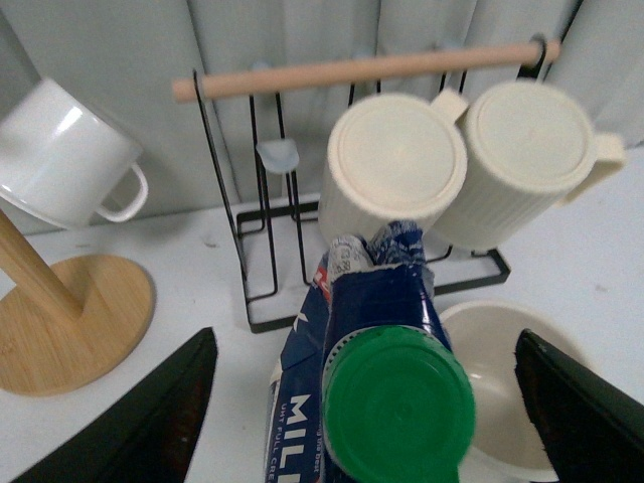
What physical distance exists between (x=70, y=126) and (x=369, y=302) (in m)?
0.22

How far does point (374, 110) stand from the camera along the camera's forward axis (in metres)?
0.22

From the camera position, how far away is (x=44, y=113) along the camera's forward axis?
0.726ft

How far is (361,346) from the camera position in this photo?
0.07 m

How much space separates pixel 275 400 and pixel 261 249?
0.701ft

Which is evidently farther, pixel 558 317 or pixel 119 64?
pixel 558 317

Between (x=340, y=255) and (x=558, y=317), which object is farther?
(x=558, y=317)

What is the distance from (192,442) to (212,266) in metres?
0.29

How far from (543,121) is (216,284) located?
0.889 feet

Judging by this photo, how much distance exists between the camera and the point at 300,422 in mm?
152

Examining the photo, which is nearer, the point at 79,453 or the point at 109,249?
the point at 79,453

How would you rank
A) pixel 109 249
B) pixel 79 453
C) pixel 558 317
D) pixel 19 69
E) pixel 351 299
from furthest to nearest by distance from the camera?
pixel 109 249, pixel 558 317, pixel 19 69, pixel 351 299, pixel 79 453

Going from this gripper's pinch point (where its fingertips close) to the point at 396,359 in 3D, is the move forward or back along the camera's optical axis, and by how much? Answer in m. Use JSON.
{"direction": "back", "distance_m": 0.028}

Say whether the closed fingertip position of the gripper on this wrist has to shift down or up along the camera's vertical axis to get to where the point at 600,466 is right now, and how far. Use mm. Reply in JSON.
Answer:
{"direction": "down", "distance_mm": 19}

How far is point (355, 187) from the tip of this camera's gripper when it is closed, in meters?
0.11

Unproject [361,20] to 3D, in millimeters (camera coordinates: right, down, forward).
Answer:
(30, -170, 298)

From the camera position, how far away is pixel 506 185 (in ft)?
0.71

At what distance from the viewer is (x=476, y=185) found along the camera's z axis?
227mm

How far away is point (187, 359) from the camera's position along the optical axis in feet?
0.28

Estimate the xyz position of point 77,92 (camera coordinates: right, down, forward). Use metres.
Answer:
(-0.166, -0.106, 0.271)

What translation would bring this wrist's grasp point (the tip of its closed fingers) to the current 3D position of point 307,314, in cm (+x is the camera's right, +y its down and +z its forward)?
(-1.5, 0.6, 6.2)

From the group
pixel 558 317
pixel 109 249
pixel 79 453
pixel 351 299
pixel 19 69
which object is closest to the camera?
pixel 79 453

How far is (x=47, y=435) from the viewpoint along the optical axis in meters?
0.27

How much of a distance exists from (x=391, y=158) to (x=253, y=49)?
0.15 meters

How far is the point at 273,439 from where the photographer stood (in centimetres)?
15.8

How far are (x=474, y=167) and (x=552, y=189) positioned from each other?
42 mm

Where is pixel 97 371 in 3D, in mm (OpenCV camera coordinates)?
(-160, 88, 284)
